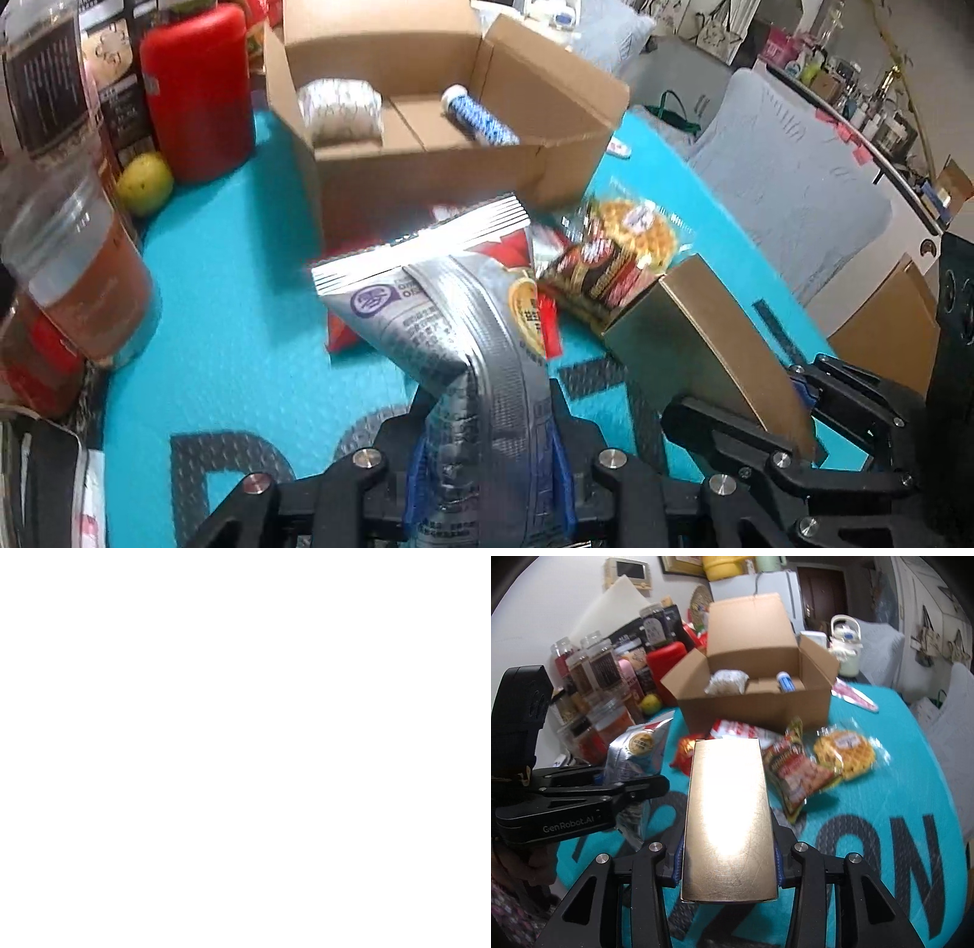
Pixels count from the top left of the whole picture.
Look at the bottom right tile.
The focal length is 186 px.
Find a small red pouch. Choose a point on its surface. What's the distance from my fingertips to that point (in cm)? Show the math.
Where the fingertips would meet: at (729, 813), depth ≈ 12.9 cm
Small red pouch: at (684, 752), depth ≈ 26.6 cm
Forward = object depth − fingertip depth = 26.6 − 12.9 = 13.7 cm
Right of the fingertips ≈ -6.5 cm
Down from the fingertips ≈ -5.0 cm
Total distance = √(forward² + right² + down²) = √(13.7² + (-6.5)² + (-5.0)²) = 16.0 cm
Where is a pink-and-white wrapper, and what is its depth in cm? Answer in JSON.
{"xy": [853, 696], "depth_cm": 32.2}
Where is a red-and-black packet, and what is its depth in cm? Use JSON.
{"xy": [796, 773], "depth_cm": 18.2}
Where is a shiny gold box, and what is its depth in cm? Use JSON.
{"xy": [728, 813], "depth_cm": 9.2}
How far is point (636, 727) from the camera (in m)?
0.156
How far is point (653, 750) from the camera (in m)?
0.147
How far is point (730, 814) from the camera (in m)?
0.092
